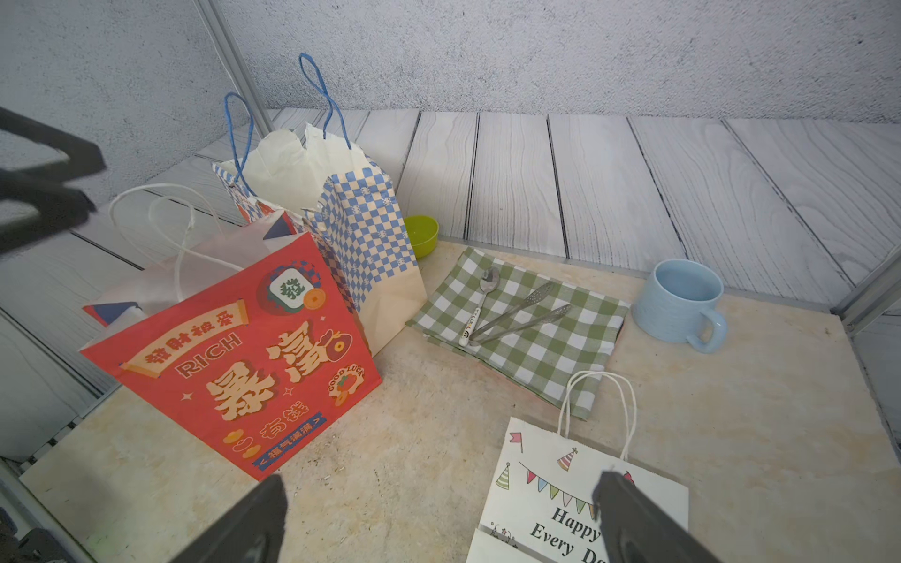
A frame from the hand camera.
Input: The green bowl at [423, 243] is the destination. Which way should the red bag at [251, 362] be pushed: left or right?
Output: right
Input: Going from the green bowl at [423, 243] to the spoon at [489, 280], what are the camera-frame left/right, up/down and forward/back distances? I need it in inches.
Output: right 5.0, then down 2.8, then back 1.9
Input: Can you tell me if the red bag at [251, 362] is right or left of the green checked cloth at [539, 354] in this shot?
Output: left
Input: Does moving the red bag at [251, 362] to where the green bowl at [423, 243] is mean moving it farther from the camera or closer to the camera?
Output: farther
Input: Picture-wise, does getting the green bowl at [423, 243] to the green checked cloth at [539, 354] require moving it down or up?
Output: down
